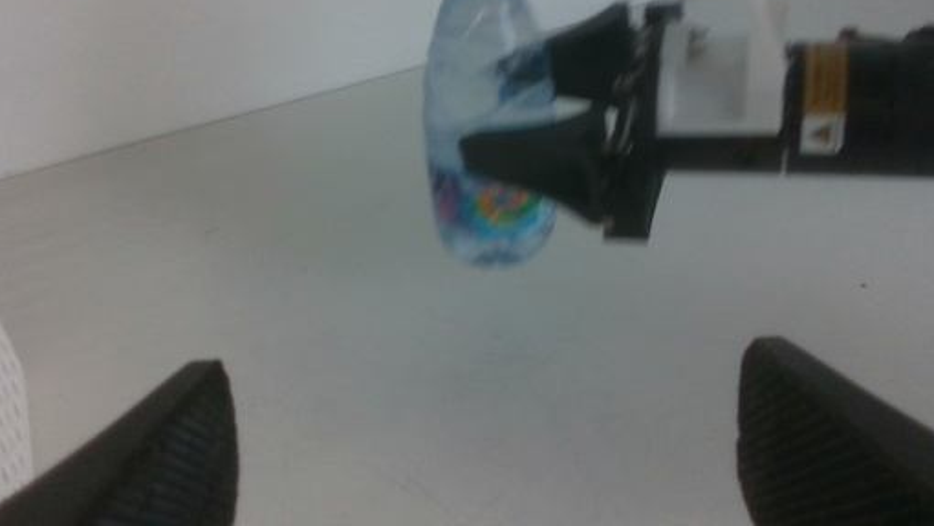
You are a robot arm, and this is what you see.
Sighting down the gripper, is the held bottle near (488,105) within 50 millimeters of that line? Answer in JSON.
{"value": true}

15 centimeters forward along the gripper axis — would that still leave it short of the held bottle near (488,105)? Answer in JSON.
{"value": true}

